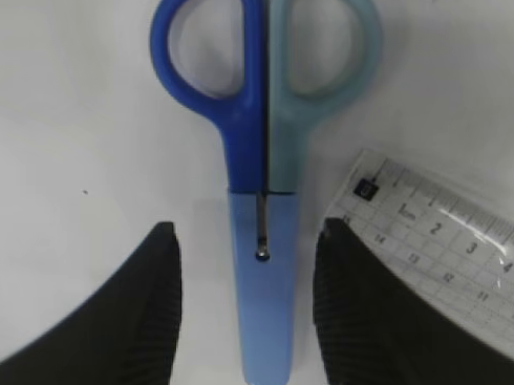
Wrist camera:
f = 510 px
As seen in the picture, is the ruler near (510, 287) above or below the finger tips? below
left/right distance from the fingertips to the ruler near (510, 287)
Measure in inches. right 2.8 in
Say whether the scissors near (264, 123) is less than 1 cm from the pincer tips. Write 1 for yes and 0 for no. 0
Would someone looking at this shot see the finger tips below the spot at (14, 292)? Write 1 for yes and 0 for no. 0
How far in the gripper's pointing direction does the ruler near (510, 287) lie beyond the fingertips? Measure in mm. approx. 6 mm
